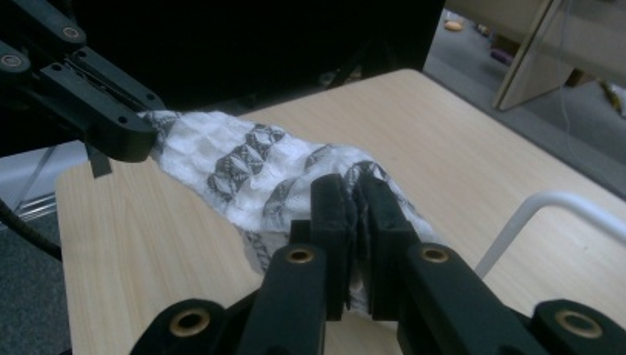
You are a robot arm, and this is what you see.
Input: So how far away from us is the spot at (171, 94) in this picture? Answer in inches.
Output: 42.4 inches
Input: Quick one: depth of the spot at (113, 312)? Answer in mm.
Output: 293 millimetres
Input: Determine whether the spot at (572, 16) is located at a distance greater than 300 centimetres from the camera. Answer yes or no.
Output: No
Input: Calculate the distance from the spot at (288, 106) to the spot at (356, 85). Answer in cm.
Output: 13.5 centimetres
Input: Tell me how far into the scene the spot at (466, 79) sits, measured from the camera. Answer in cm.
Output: 186.6 centimetres
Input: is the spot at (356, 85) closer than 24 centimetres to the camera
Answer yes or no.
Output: No
